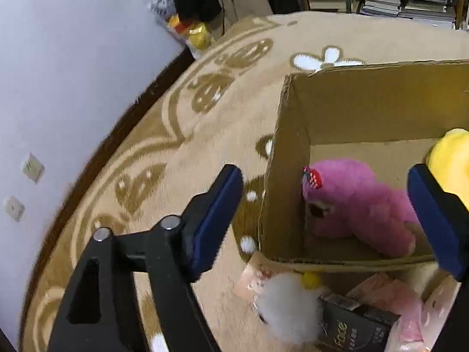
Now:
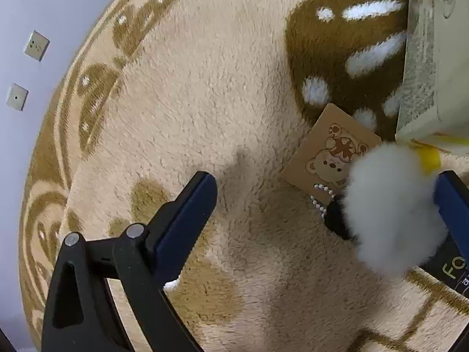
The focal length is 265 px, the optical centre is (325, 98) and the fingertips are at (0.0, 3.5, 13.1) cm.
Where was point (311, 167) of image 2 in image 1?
[250, 286]
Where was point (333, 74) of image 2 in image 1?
[256, 234]
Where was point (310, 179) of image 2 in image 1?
[250, 293]
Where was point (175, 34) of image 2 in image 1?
[163, 205]
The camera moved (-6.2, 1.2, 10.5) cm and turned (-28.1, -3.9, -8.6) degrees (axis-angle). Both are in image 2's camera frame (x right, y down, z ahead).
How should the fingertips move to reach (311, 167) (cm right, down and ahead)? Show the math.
Same point in image 1: (250, 286)
Lens distortion: too large to triangulate
Estimated depth ≈ 14.3 cm
Right of the camera = (x - centre x) * depth / focal length = (311 - 325) * 14.3 / 265 = -0.8 cm
Down from the camera = (y - centre y) * depth / focal length = (167 - 98) * 14.3 / 265 = 3.7 cm
From the fingertips = (right, down, depth) - fingertips = (-0.8, 3.7, 14.3) - (0.0, 3.5, 13.1) = (-0.8, 0.2, 1.2) cm
Between the fingers? maybe
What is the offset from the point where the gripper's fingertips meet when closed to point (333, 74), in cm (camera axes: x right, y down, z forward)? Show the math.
Same point in image 1: (256, 234)
Lens distortion: too large to triangulate
Estimated depth ≈ 15.4 cm
Right of the camera = (x - centre x) * depth / focal length = (333 - 325) * 15.4 / 265 = 0.5 cm
Down from the camera = (y - centre y) * depth / focal length = (74 - 98) * 15.4 / 265 = -1.4 cm
From the fingertips = (right, down, depth) - fingertips = (0.5, -1.4, 15.4) - (0.0, 3.5, 13.1) = (0.5, -4.9, 2.3) cm
Between the fingers? no
